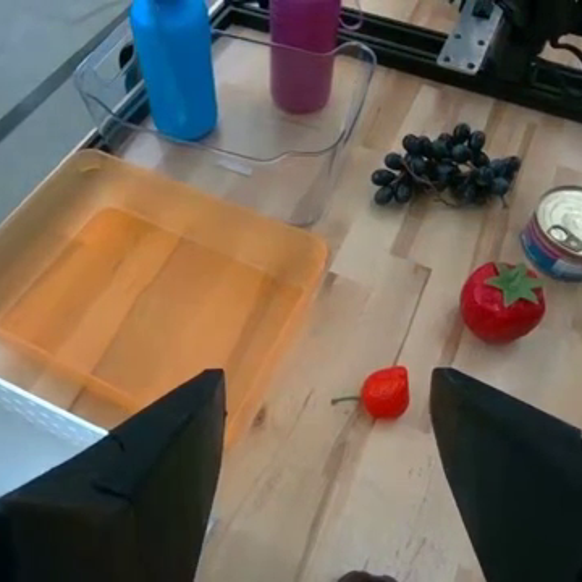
Tell me if the red tomato @ (x=500, y=296) is on the left or right side of the fingertips as seen in the image.
[A] right
[B] left
A

Which way along the image's horizontal axis does the small red pepper @ (x=385, y=387) need to go to meet the orange tray @ (x=144, y=283)? Select left or right.
[A] left
[B] right
A

Judging by the image, which way, down or up, should the red tomato @ (x=500, y=296) go to reach the small red pepper @ (x=385, y=387)?
[A] down
[B] up
A

Where is the small red pepper @ (x=385, y=387) vertically in the frame compared to the orange tray @ (x=144, y=283), up or down?
[A] down
[B] up
A

